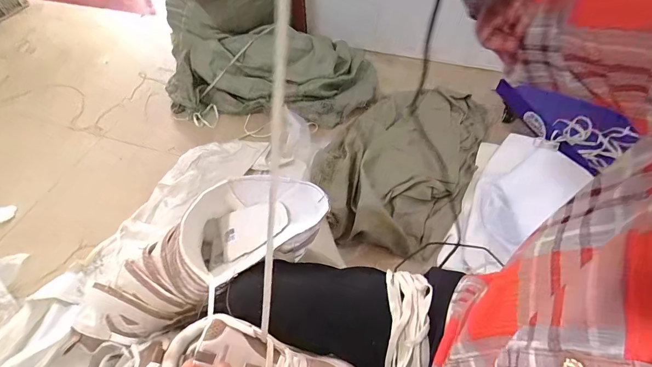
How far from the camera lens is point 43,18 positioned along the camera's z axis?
1736mm

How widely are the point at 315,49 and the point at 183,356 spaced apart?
984 millimetres

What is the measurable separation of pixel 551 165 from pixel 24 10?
2.455m

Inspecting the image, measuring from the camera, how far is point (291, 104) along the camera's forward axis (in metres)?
1.193

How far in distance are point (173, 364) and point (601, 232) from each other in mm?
454

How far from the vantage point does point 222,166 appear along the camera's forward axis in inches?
36.44

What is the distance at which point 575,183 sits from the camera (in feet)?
2.898

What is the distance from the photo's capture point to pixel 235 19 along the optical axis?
1.211 metres

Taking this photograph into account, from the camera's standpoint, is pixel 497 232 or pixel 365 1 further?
pixel 365 1

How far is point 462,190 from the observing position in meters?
0.966

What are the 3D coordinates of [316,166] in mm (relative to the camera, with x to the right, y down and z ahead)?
(-26, -49, 963)

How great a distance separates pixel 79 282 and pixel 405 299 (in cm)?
80.3

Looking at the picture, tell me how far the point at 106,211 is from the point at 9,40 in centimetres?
128.2

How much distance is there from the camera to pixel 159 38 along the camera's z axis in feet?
5.942

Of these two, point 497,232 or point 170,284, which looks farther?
point 497,232

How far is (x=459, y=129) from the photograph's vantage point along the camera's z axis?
1.131 m

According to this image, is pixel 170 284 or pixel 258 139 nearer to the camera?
pixel 170 284

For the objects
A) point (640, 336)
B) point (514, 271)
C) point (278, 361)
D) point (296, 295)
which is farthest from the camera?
point (296, 295)

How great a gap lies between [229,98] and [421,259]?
847mm

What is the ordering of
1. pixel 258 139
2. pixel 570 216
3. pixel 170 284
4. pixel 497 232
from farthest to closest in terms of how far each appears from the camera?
pixel 258 139
pixel 497 232
pixel 170 284
pixel 570 216

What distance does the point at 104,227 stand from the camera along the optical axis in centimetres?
108.5

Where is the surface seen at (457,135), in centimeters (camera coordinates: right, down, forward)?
(43.5, -15.8, 112.2)

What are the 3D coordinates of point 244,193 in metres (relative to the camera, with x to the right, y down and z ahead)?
(-0.142, 0.017, 0.596)
